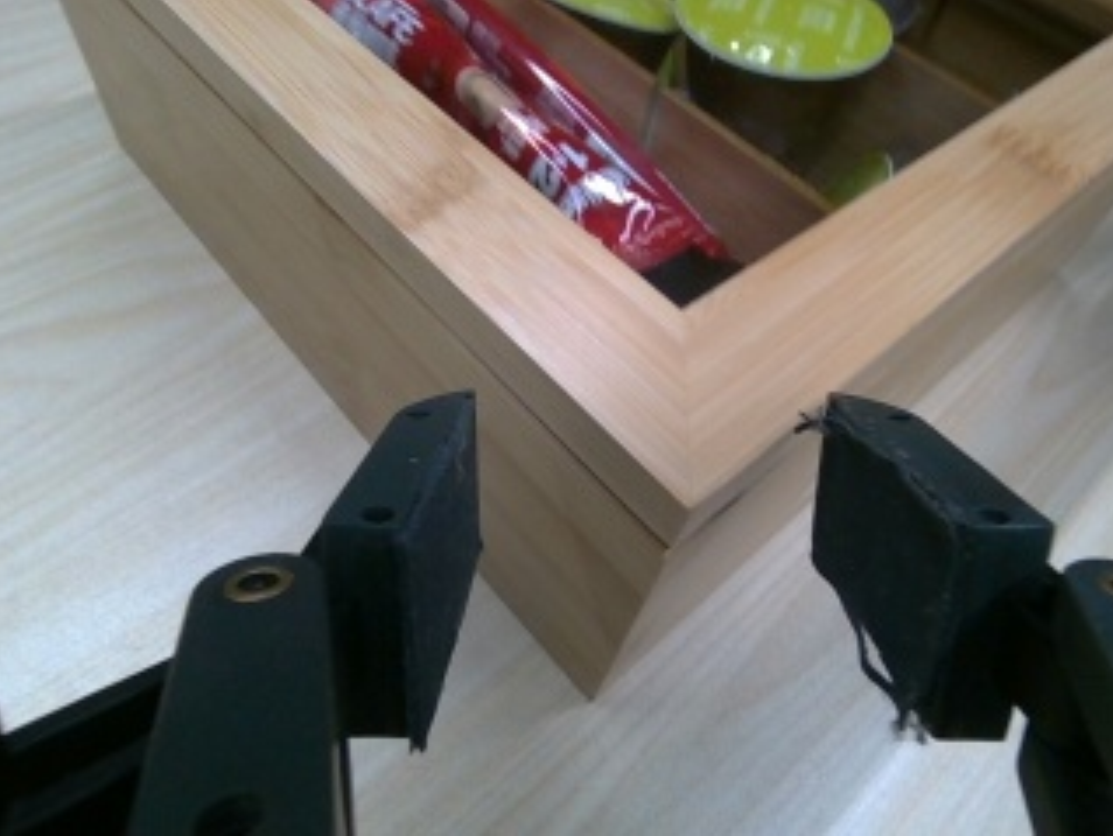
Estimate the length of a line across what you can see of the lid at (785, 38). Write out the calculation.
True size ≈ 4.8 cm
Edge pixels: (694, 38), (890, 38)
Size in pixels = 890 - 694 = 196 px
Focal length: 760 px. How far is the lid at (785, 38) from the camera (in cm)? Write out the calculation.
Depth = focal length * true size / size in pixels = 760 * 4.8 / 196 = 18.6 cm
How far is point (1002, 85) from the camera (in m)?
0.24
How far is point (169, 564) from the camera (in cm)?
16.8
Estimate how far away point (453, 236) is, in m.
0.12
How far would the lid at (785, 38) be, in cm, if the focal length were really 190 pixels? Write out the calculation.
Depth = focal length * true size / size in pixels = 190 * 4.8 / 196 = 4.7 cm
